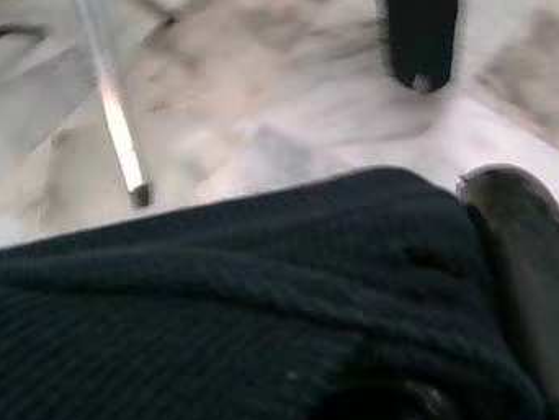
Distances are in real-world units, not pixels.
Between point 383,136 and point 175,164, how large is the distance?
34.1 centimetres

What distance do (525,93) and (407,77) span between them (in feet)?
0.69

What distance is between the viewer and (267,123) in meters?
1.10

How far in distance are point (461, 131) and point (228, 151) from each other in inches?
14.90

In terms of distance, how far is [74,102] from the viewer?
1244 millimetres

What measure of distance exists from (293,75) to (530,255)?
44.24 inches

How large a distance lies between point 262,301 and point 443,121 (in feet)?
3.29

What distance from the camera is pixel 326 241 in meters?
0.06

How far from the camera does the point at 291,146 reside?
1.06 m

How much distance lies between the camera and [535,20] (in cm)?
110.4

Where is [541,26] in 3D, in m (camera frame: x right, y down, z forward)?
(0.462, -0.324, 1.092)

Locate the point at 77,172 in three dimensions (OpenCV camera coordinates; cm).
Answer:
(-33.0, -6.5, 113.3)

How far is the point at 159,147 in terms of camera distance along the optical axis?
3.695 ft

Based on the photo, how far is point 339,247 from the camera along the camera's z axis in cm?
6.3

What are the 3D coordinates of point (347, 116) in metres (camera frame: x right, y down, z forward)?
(0.113, -0.155, 1.070)

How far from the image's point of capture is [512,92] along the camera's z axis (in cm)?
101.8

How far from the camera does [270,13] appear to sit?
1.28m
